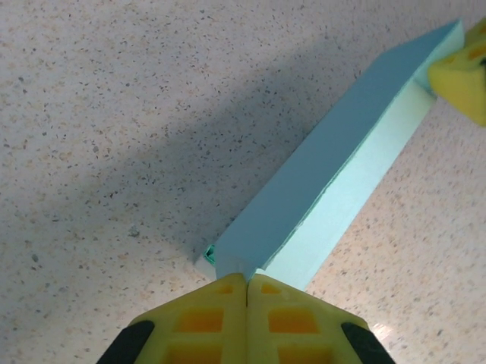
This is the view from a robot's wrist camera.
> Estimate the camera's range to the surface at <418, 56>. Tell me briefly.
Roughly 14.9 cm from the viewpoint.
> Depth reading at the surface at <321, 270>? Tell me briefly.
Somewhere near 22.9 cm.
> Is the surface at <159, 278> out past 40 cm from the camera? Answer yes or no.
No.
